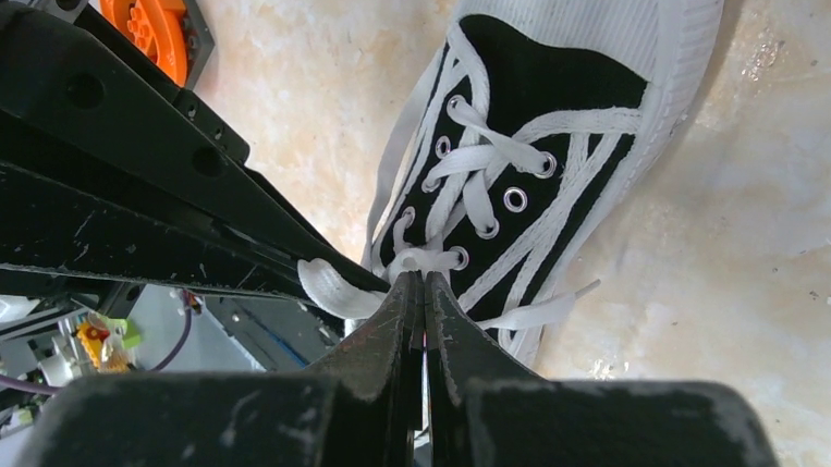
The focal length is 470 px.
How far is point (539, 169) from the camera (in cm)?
15.2
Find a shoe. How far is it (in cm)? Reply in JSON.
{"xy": [555, 89], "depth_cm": 14.9}
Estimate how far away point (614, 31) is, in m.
0.134
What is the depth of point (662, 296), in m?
0.191
